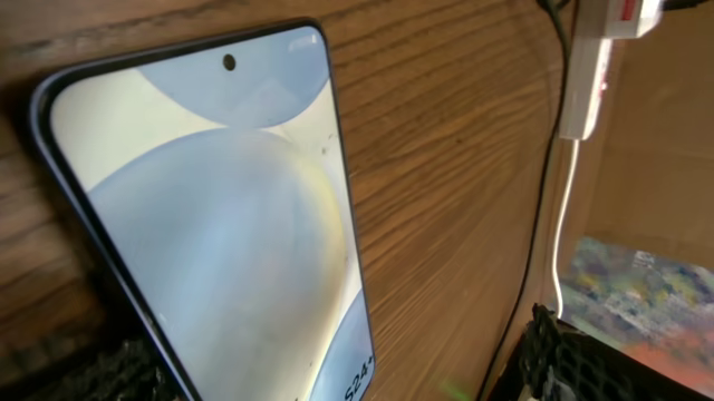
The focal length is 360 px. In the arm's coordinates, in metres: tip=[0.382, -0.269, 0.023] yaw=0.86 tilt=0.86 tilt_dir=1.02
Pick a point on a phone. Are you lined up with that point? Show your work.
Phone: pixel (186, 135)
Spot straight below the gripper: (280, 285)
Offset right in the picture ≈ -0.023 m
Offset up in the picture ≈ 0.049 m
Picture right, in the arm's axes = (cos(yaw), sin(yaw)) = (cos(0.86), sin(0.86)) = (0.652, 0.758)
Picture up, in the arm's axes = (-sin(yaw), cos(yaw)) = (-0.758, 0.652)
Move = offset right × picture right + offset up × picture up = -0.023 × (0.652, 0.758) + 0.049 × (-0.758, 0.652) = (-0.052, 0.015) m
Goal = tip + move = (0.382, -0.269) + (-0.052, 0.015) = (0.330, -0.254) m
Length of the move = √((-0.052)² + 0.015²) = 0.054 m
Lined up (within 0.02 m)? 0.054 ≥ 0.02, so no
